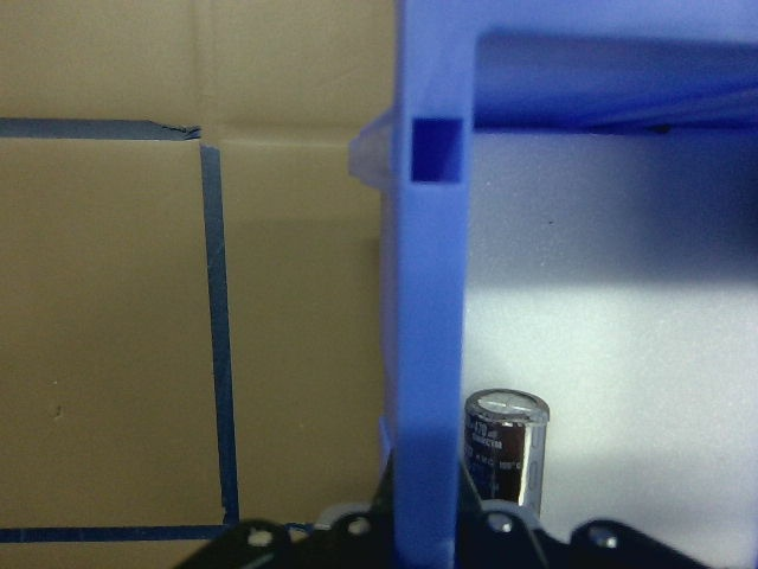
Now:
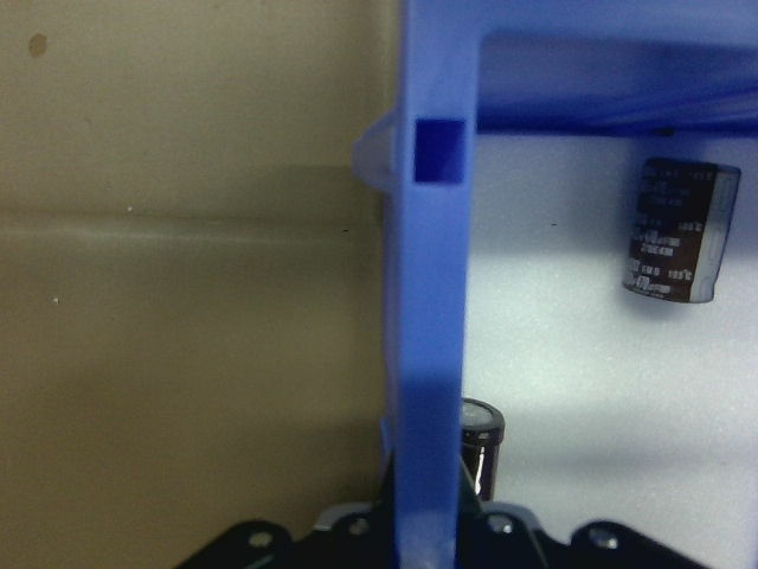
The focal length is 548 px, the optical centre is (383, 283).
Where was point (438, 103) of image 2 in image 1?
moved
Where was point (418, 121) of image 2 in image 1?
moved
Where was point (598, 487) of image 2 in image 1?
out of view
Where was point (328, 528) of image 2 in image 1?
on the gripper
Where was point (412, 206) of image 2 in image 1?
moved
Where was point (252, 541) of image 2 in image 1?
on the gripper
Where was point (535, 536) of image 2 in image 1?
on the gripper
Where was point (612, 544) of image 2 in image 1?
on the gripper
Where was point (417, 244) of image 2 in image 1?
moved
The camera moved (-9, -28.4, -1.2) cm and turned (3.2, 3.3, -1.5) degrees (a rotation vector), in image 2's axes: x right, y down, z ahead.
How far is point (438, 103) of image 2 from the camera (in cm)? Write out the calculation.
Match in image 1: it moved, so can't triangulate
Depth ≈ 8.4 cm
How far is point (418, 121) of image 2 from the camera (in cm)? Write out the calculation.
Match in image 1: it moved, so can't triangulate
Depth ≈ 8.5 cm
